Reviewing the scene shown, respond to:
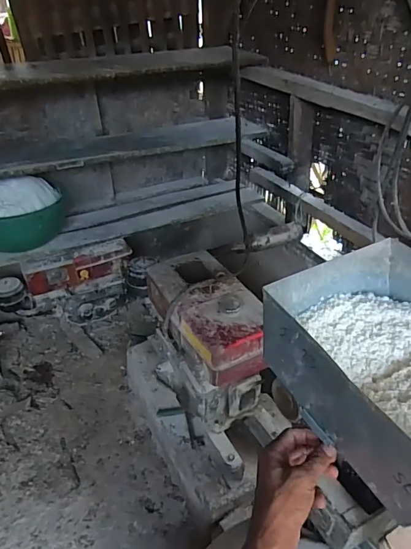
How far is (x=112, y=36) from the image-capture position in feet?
5.81

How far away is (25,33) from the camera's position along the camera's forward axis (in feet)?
5.55

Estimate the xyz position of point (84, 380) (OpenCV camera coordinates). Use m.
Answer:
(-0.542, 0.473, 1.841)

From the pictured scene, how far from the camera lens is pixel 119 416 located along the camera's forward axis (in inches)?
65.10

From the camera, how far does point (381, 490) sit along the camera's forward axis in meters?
0.37

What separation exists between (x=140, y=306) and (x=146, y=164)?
740 millimetres

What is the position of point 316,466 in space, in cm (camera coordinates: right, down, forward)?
(11.6, 20.1, 43.2)

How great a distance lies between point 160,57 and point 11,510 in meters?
1.75

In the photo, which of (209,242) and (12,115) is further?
(209,242)

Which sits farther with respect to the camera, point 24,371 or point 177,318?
point 24,371

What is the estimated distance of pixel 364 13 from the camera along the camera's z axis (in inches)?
48.80

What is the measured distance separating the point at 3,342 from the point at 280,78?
1672mm

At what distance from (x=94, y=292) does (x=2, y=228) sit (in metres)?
0.49

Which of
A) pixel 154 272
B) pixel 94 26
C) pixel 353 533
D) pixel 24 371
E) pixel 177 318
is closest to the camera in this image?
pixel 353 533

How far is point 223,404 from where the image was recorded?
3.956 ft

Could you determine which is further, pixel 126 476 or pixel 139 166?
pixel 139 166

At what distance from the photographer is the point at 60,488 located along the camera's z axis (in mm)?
1444

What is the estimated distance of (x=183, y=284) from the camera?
1.24 m

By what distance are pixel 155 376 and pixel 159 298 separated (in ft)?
1.41

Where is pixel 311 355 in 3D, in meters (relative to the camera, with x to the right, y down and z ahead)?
(0.112, 0.085, 0.432)

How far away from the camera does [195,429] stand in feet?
4.58

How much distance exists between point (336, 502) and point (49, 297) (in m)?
1.60

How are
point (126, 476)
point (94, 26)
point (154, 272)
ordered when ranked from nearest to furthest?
point (154, 272), point (126, 476), point (94, 26)
